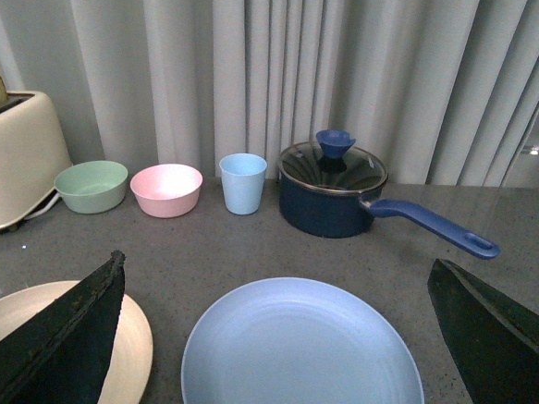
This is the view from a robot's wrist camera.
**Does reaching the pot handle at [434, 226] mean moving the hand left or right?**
The answer is right.

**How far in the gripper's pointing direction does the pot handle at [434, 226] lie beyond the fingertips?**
Estimated 284 millimeters.

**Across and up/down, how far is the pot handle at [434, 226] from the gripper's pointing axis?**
The gripper should go 221 millimeters to the right and 192 millimeters down.

